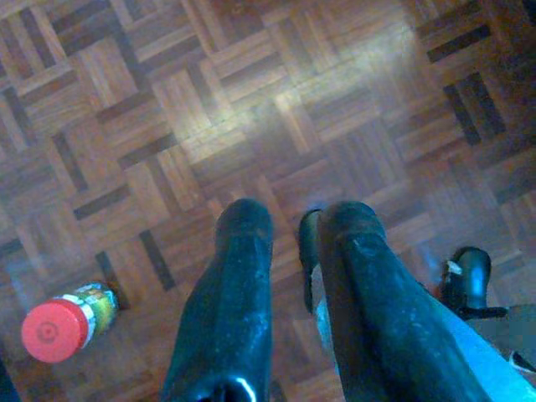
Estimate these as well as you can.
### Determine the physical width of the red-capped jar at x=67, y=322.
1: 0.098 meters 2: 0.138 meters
1

